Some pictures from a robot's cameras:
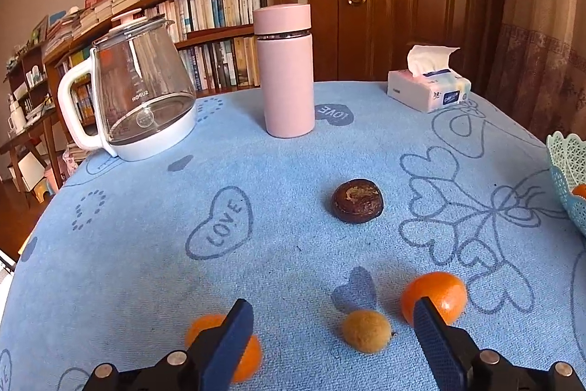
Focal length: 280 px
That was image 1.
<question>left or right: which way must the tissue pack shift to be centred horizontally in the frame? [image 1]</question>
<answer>left</answer>
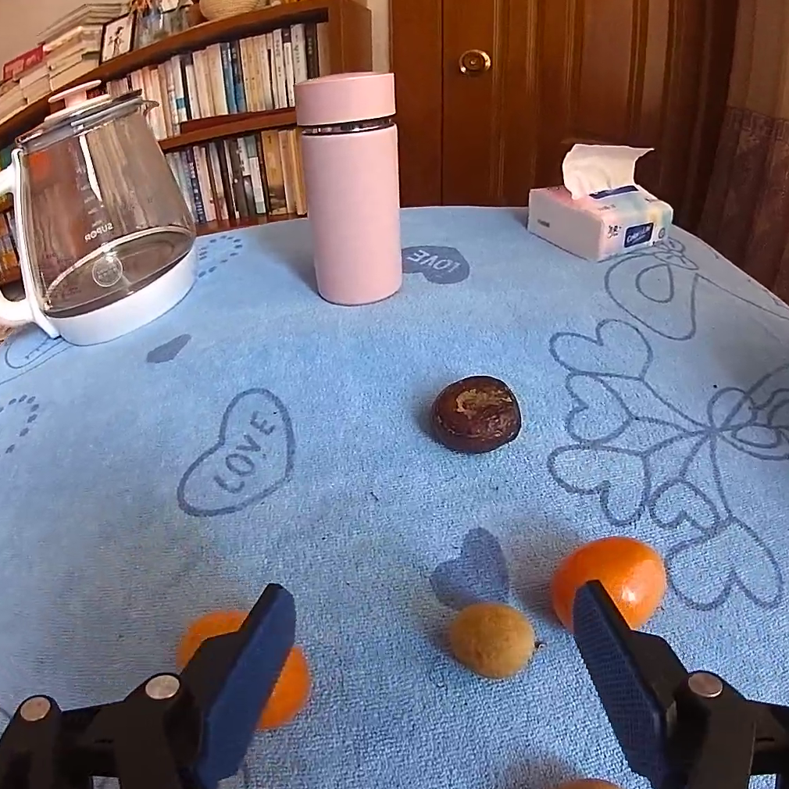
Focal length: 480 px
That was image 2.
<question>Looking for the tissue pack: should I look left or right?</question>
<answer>right</answer>
